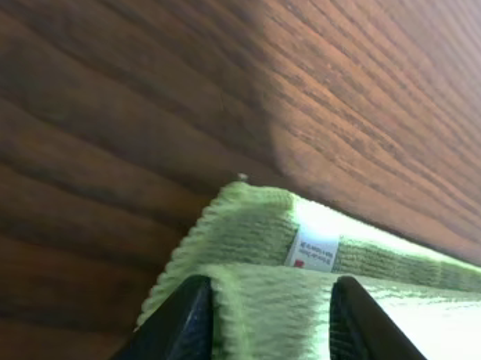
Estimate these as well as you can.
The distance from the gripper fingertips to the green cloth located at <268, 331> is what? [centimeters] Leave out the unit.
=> 0.8
